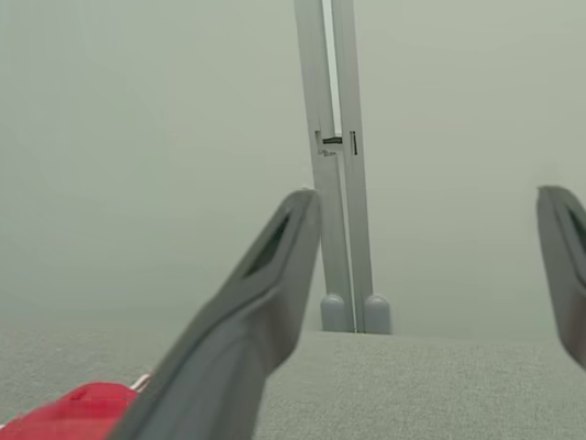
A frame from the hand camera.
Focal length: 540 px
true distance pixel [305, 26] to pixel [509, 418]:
57.2 cm
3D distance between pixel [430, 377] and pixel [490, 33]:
45.8 cm
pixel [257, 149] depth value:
83.7 cm
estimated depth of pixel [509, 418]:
37.8 cm
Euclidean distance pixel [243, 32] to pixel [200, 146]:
19.0 cm
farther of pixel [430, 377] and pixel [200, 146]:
Pixel [200, 146]
